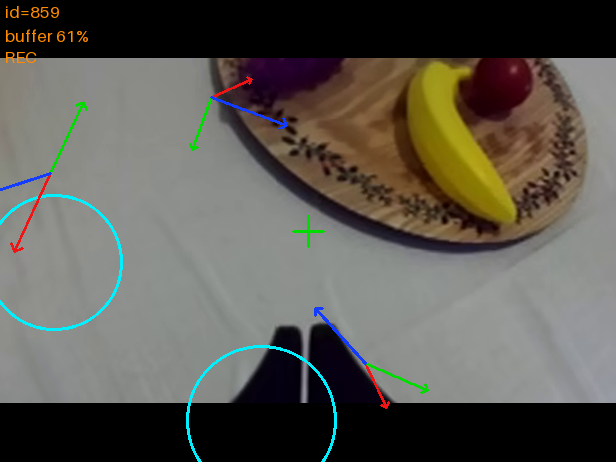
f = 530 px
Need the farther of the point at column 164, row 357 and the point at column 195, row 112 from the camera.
point at column 195, row 112

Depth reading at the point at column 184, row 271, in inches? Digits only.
11.9

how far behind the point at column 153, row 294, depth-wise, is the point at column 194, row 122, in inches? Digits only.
2.6

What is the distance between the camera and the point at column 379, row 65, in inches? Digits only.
16.6

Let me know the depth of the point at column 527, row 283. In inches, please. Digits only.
13.7

